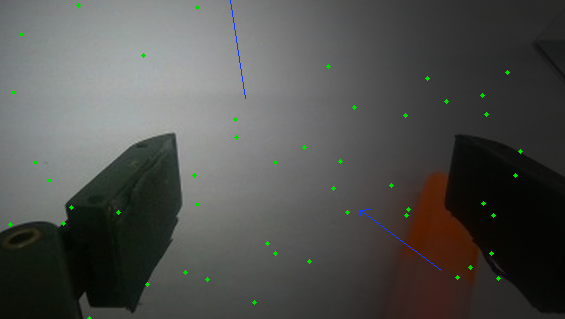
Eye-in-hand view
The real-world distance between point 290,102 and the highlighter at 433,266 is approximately 95 mm.
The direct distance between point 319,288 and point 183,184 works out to 66 mm.
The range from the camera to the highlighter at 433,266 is 119 mm.
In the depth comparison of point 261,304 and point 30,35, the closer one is point 261,304.
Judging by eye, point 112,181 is 69 mm from the camera.
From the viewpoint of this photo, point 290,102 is 169 mm away.
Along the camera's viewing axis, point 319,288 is 125 mm out.
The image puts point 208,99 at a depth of 163 mm.
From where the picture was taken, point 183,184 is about 138 mm away.
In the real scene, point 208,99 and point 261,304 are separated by 94 mm, point to point.
